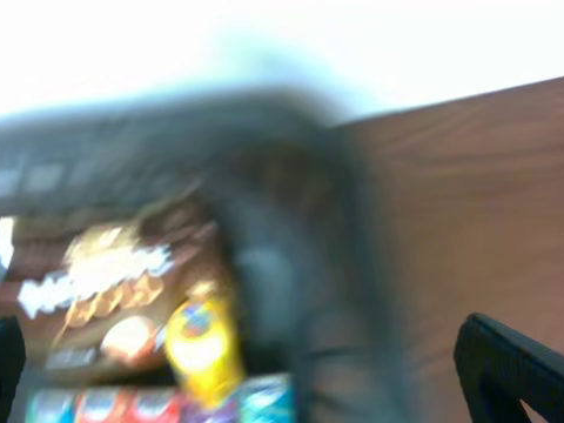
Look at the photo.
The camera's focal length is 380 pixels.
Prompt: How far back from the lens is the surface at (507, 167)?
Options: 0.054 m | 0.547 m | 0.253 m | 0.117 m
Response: 0.547 m

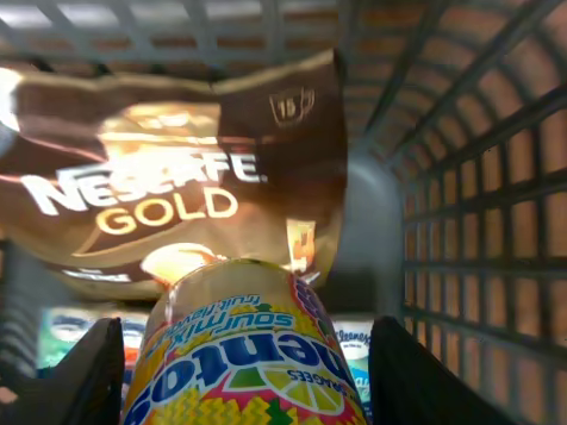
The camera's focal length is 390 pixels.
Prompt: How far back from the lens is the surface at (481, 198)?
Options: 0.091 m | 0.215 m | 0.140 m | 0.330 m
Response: 0.215 m

